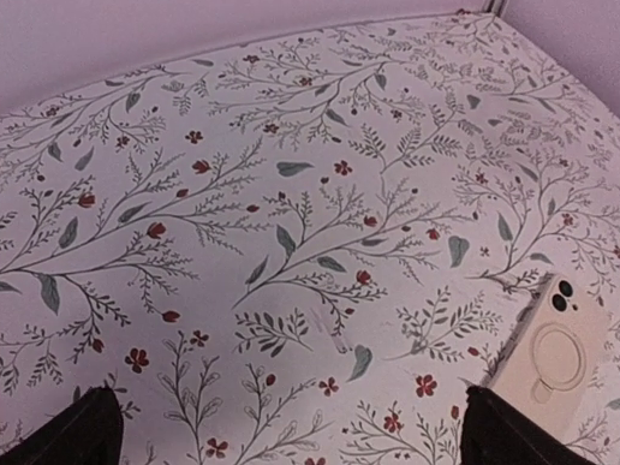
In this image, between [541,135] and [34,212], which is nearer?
[34,212]

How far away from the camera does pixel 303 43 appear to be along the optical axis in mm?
481

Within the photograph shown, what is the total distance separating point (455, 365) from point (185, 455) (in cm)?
19.4

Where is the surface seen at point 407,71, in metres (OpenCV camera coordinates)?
(0.124, -0.198, 0.473)

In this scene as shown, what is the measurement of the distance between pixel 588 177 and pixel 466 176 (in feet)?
0.59

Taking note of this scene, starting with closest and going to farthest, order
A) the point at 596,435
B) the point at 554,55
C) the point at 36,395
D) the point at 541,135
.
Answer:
the point at 36,395 → the point at 596,435 → the point at 541,135 → the point at 554,55

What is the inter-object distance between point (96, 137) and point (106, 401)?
1.110ft

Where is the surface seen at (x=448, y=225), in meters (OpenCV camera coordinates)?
(0.121, -0.005, 0.345)

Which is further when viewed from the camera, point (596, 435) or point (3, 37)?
point (3, 37)

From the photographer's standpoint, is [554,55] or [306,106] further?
[554,55]

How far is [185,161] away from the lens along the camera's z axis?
0.35 m

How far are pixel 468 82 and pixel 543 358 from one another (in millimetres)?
357

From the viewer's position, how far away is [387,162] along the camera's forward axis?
1.241 ft

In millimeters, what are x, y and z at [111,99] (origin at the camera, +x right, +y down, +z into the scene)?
(-214, -142, 389)

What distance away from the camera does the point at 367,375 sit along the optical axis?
0.874 ft

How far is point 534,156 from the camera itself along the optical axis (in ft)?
1.36

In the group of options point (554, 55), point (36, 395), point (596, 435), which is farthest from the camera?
point (554, 55)

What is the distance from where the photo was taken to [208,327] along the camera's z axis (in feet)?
0.89

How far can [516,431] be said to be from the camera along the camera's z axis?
7.2 centimetres

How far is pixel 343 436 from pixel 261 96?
1.084 ft

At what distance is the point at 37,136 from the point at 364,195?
0.33 metres

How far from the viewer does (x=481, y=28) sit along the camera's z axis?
1.923ft

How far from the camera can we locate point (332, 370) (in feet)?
0.87
